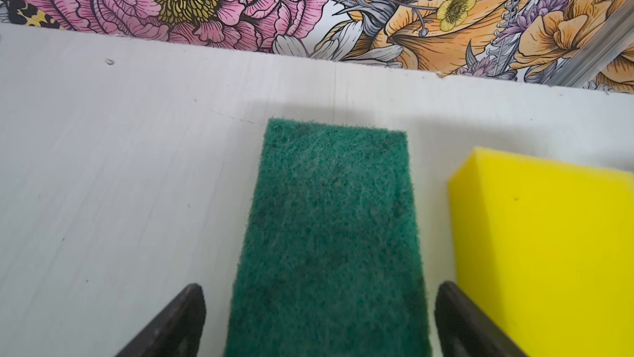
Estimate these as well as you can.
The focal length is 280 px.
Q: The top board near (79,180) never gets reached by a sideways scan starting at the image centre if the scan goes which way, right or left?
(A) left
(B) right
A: (B) right
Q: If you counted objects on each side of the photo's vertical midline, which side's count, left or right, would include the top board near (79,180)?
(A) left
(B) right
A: (A) left
